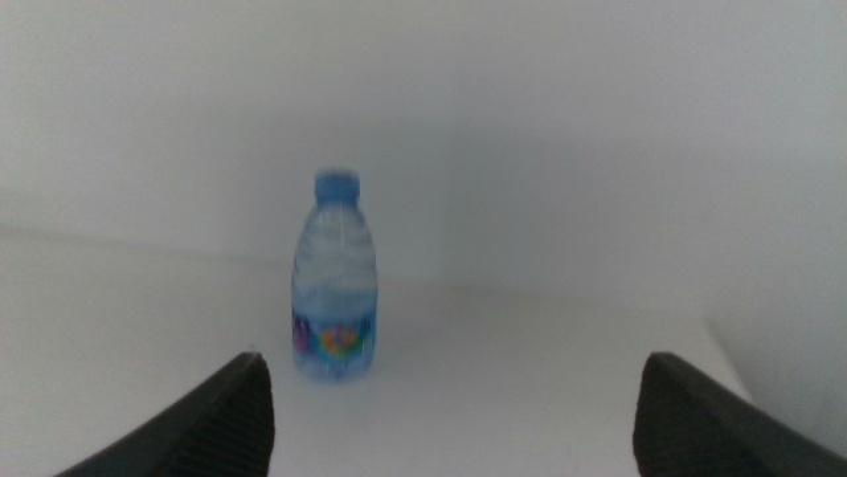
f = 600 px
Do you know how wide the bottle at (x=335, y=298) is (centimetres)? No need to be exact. approximately 6 centimetres
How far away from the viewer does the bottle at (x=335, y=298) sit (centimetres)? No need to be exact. approximately 44 centimetres
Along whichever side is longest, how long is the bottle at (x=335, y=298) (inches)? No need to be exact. approximately 6 inches
